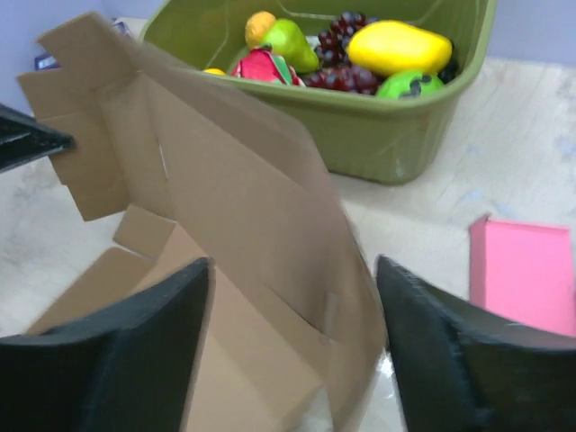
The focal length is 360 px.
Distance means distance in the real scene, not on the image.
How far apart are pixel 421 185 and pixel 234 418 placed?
1.105 ft

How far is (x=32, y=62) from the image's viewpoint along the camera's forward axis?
0.674 meters

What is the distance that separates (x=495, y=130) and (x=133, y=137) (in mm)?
444

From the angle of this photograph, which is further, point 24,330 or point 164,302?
point 24,330

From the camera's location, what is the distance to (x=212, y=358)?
0.358 m

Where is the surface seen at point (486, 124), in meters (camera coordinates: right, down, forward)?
(0.257, -0.130, 0.471)

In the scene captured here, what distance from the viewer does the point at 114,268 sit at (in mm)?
443

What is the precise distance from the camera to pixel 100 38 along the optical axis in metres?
0.283

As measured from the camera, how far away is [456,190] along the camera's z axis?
1.425ft

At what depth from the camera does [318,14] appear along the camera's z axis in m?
0.543

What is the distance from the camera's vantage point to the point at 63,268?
1.596 feet

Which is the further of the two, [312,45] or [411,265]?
[312,45]

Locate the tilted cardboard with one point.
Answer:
(243,189)

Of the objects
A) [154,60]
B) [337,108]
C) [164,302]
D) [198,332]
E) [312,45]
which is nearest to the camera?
[164,302]

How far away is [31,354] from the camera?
0.049 metres

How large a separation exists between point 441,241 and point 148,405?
0.381 meters

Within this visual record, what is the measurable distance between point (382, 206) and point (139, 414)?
1.292 ft

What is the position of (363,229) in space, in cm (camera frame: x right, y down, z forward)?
(8.3, 0.9, 43.3)

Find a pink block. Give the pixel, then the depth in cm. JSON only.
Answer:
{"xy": [526, 270], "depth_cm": 35.1}
